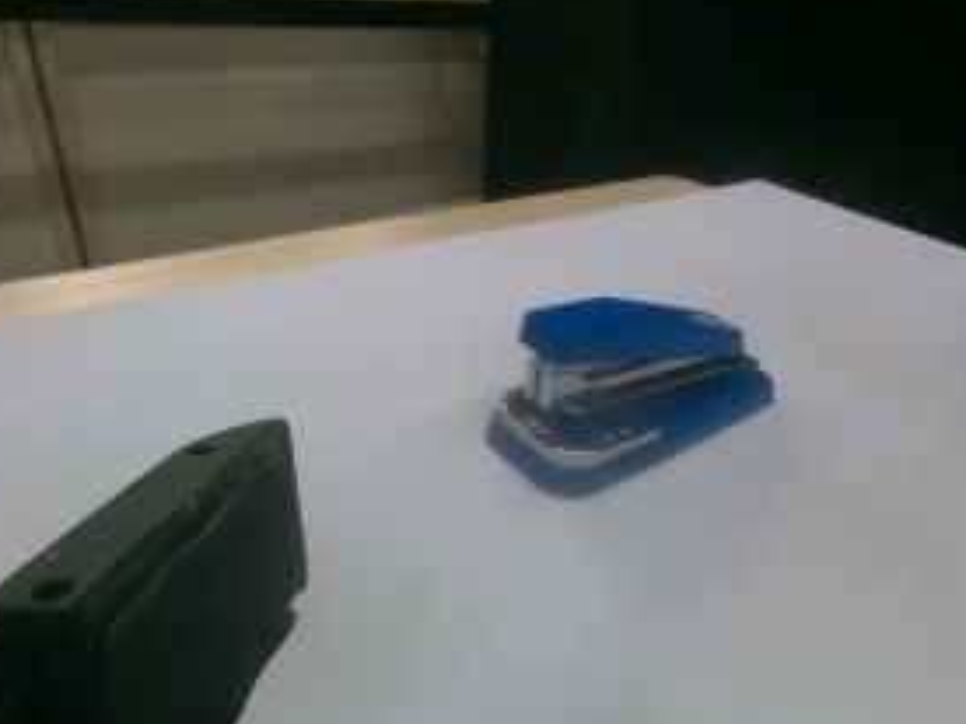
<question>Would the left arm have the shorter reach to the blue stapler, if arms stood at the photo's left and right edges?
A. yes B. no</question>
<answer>B.</answer>
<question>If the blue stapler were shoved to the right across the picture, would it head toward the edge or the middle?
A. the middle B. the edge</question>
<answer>B.</answer>
